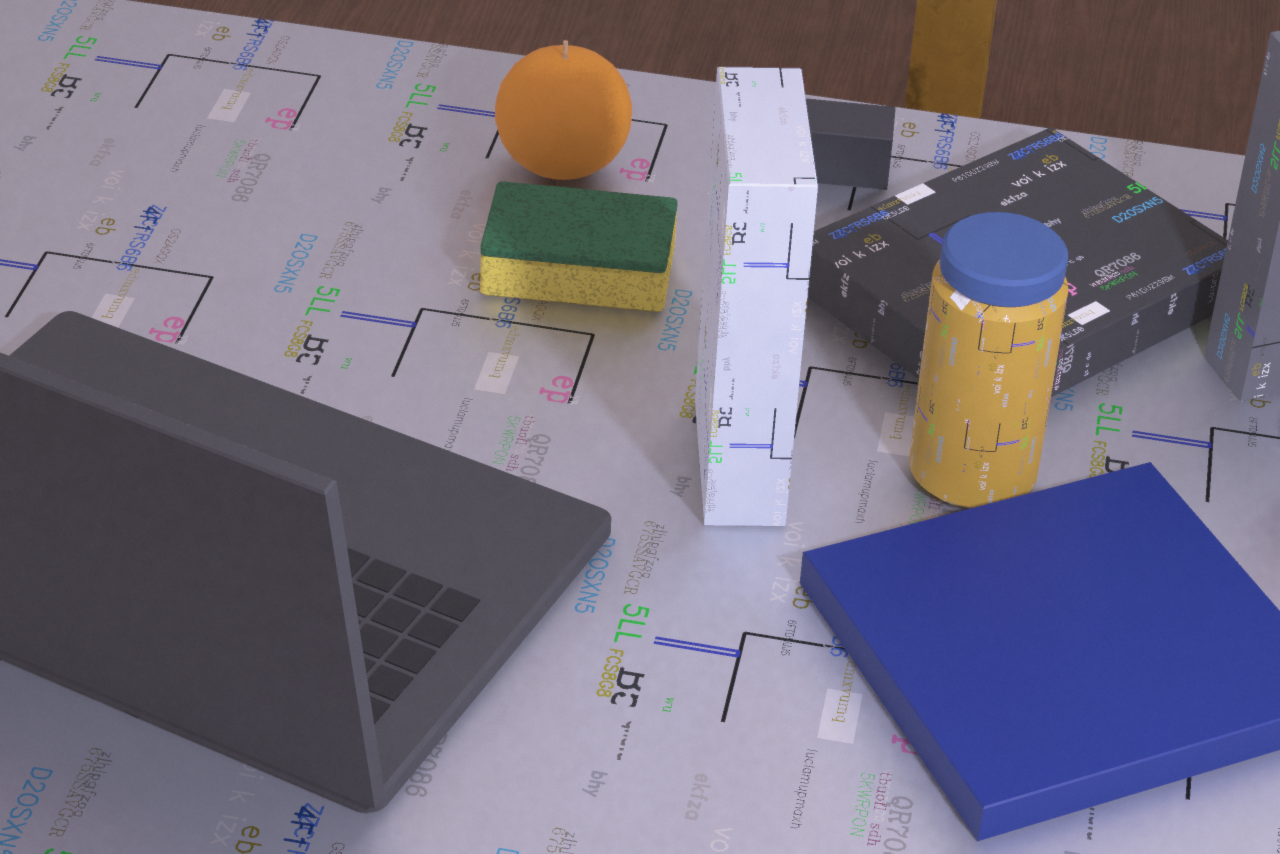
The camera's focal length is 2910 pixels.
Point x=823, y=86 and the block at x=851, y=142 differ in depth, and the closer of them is the block at x=851, y=142.
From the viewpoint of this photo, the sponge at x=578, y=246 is 4.8ft away.
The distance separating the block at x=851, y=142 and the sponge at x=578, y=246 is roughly 0.6ft.
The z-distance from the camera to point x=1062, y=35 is 11.2ft.
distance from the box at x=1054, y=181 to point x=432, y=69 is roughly 1.2ft
